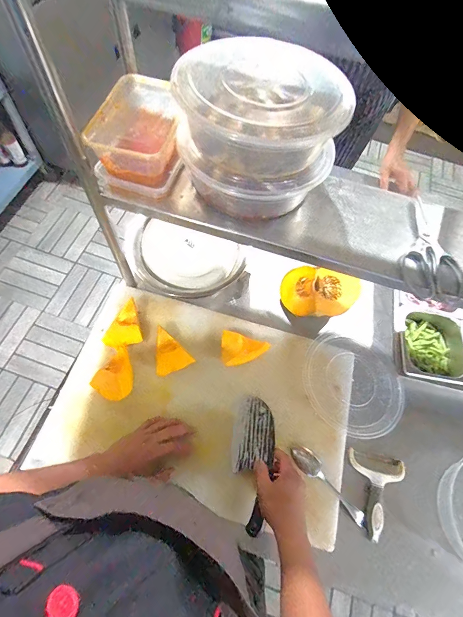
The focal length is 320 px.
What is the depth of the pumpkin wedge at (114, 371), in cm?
65.4
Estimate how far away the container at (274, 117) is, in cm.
45.8
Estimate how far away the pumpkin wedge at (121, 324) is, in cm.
70.9
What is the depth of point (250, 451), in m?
0.607
